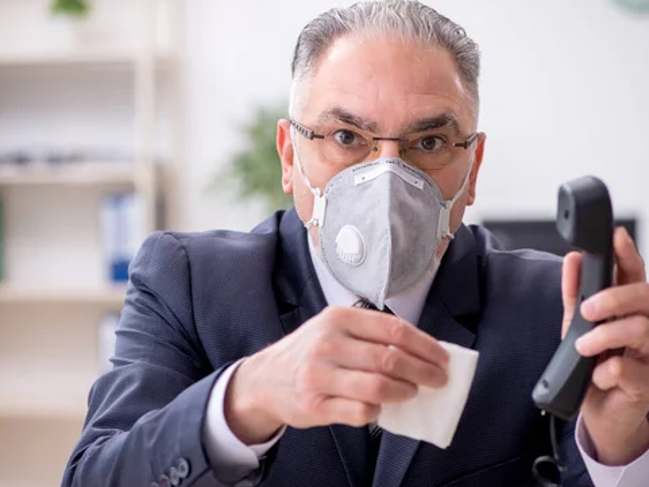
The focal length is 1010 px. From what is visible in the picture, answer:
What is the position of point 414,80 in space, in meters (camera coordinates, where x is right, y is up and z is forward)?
(0.12, 0.21, 1.29)

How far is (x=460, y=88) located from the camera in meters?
1.35

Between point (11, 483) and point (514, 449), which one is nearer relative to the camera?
point (514, 449)

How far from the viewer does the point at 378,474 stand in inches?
50.8

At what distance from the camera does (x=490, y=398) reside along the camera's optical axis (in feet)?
4.45

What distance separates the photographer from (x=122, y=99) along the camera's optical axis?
4349 millimetres

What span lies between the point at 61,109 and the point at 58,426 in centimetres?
139

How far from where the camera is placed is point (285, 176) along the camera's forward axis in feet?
4.94

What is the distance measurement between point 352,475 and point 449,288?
0.30m

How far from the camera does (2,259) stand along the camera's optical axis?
438 centimetres

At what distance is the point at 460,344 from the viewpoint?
1380 millimetres

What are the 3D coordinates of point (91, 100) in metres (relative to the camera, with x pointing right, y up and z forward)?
(-1.01, 0.62, 4.36)

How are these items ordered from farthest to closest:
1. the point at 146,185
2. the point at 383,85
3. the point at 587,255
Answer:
1. the point at 146,185
2. the point at 383,85
3. the point at 587,255

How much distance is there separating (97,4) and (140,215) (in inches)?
39.5

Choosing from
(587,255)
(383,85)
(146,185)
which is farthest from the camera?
(146,185)

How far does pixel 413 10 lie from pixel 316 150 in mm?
232

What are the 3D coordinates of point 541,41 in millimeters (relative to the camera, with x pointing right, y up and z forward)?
(912, 850, 4224)

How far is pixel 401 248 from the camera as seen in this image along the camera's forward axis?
4.16ft

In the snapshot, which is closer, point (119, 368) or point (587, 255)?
point (587, 255)

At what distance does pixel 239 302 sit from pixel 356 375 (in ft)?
1.59

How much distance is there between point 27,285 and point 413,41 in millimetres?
3373

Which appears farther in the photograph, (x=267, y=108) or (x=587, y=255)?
(x=267, y=108)

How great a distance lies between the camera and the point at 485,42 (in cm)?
421
